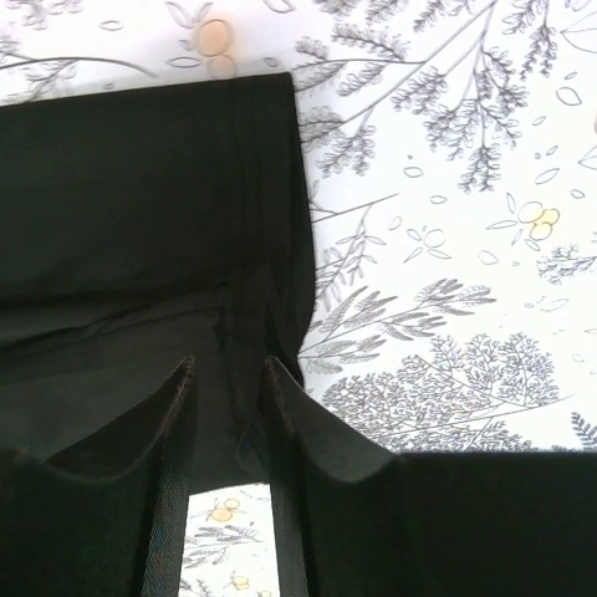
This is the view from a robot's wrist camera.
To bring the tool in line with the black cloth at (41, 254), nudge it left.
Along the gripper's pointing direction, the black cloth at (41, 254) lies ahead of the fingertips by 6.8 centimetres.
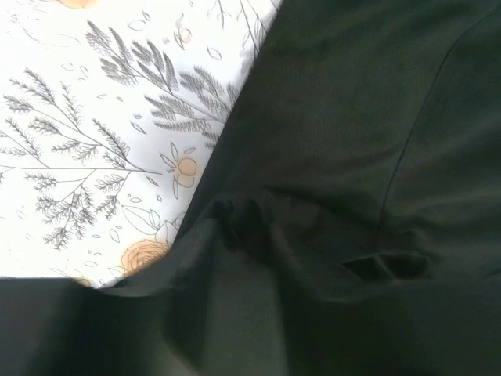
To bring the tool in line with the black cloth at (337, 248), nudge it right.
